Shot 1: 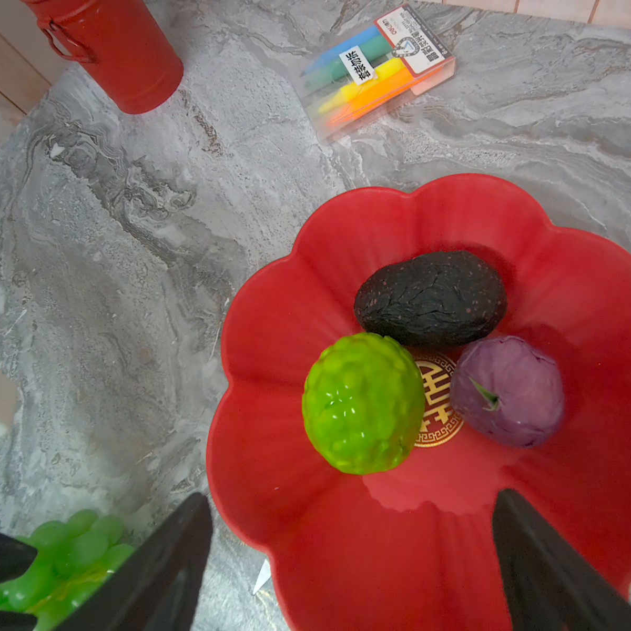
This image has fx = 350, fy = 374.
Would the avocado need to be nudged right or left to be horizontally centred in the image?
left

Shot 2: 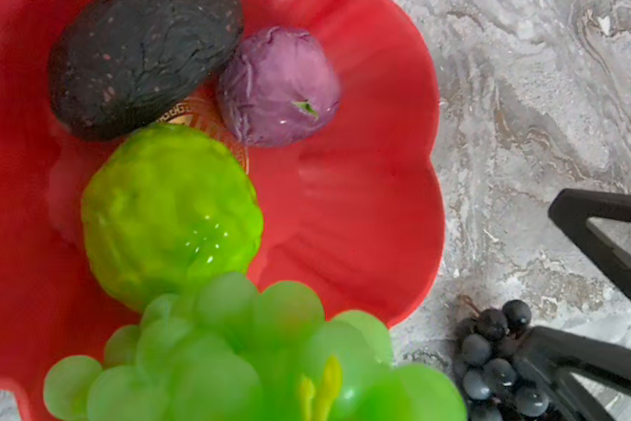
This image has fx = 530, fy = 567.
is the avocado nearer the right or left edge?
left

